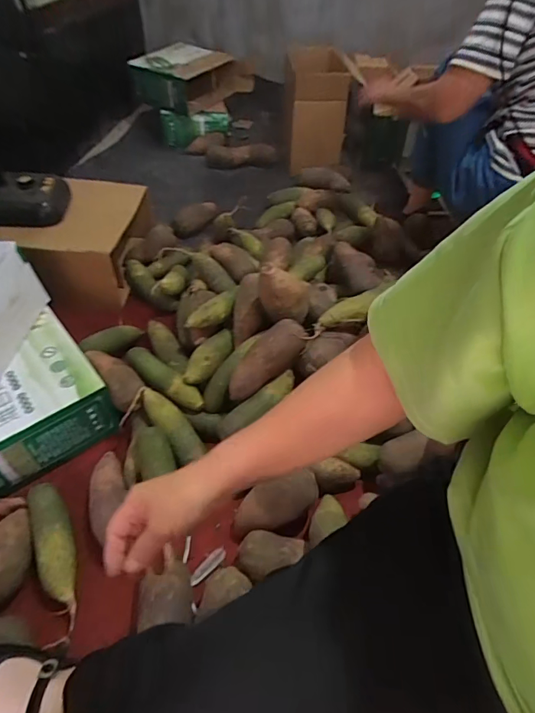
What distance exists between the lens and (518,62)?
0.850 meters

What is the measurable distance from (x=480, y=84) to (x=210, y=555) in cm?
103.6

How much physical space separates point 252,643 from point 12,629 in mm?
450

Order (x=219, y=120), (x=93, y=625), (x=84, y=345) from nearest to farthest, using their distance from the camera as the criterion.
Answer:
(x=93, y=625), (x=84, y=345), (x=219, y=120)

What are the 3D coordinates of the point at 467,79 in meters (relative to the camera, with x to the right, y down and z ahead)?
(0.399, -0.551, 0.874)

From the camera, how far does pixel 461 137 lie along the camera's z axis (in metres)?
1.132

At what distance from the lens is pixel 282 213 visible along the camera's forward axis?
54.98 inches

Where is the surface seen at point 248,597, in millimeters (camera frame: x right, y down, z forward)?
(-13, 174, 318)

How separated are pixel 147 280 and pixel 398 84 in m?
0.914

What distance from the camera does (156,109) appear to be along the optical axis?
5.896 ft

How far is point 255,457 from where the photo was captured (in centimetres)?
36.9

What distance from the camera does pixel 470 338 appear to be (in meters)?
0.226

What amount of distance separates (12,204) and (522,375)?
120.3 centimetres

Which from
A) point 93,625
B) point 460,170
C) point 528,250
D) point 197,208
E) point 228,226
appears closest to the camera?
point 528,250

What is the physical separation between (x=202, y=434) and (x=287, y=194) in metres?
0.959

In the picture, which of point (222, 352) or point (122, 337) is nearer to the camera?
point (222, 352)

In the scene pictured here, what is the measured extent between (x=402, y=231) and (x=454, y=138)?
0.857ft

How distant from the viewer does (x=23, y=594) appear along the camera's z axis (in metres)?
0.656

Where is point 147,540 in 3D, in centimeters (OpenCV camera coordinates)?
(-10.4, 16.1, 38.3)

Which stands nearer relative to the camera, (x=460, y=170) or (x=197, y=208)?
(x=460, y=170)

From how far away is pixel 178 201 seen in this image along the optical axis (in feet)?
5.275

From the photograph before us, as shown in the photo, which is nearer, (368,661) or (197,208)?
(368,661)

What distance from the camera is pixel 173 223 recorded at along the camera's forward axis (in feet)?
4.579
